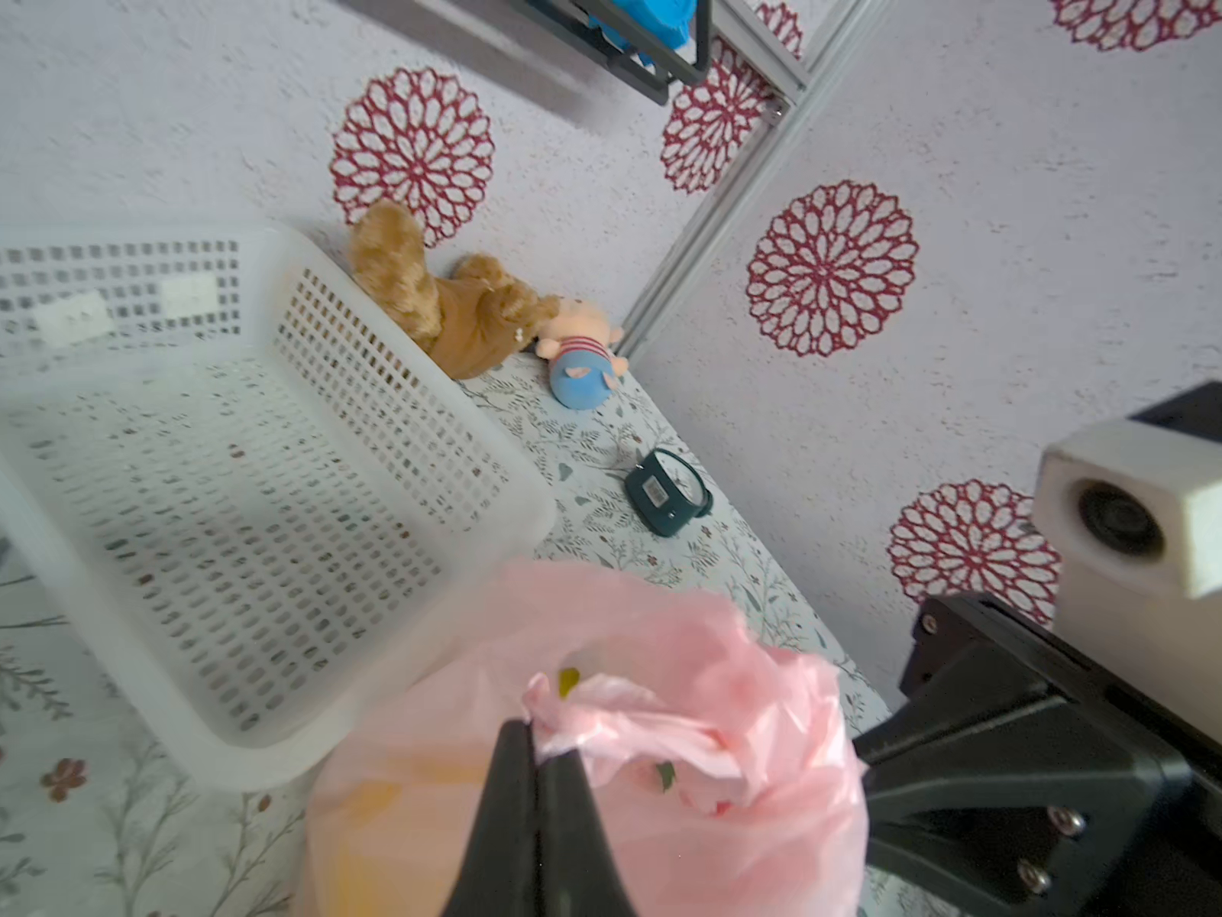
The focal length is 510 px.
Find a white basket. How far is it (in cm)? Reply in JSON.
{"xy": [239, 472], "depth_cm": 38.1}
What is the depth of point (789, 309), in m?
0.720
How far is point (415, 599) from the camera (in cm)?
38.4
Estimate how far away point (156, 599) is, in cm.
30.3
